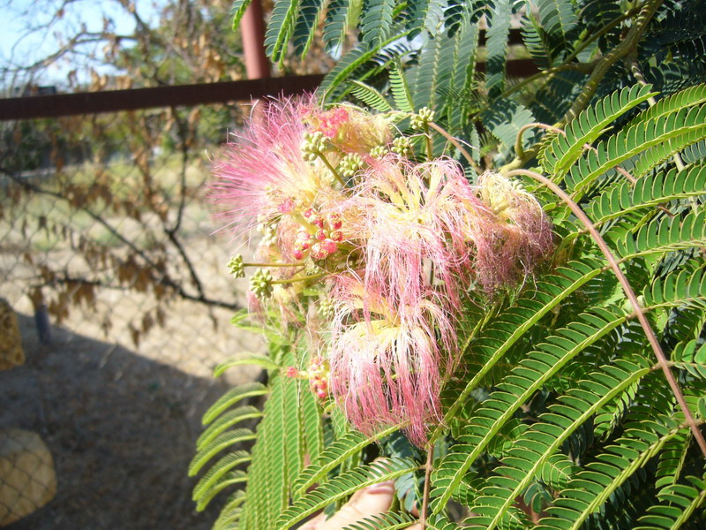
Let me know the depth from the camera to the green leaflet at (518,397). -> 24.6 cm.
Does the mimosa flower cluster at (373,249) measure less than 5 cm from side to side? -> Nope.
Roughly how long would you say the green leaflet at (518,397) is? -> 6.8 cm.
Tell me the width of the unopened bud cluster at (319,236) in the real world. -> 1.3 cm.
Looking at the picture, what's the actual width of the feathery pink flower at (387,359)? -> 3.4 cm.
